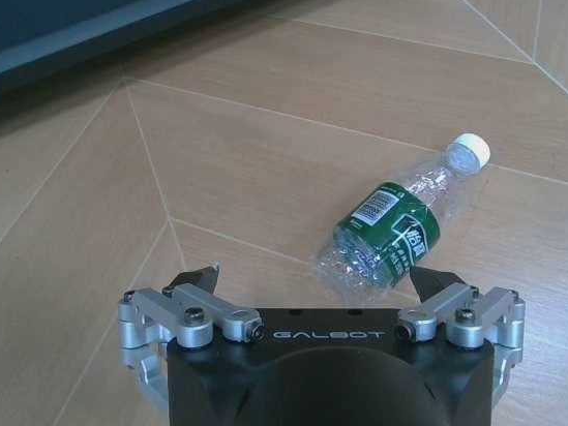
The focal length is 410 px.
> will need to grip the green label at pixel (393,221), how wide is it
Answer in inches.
2.2 in
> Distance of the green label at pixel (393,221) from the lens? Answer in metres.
0.282 m
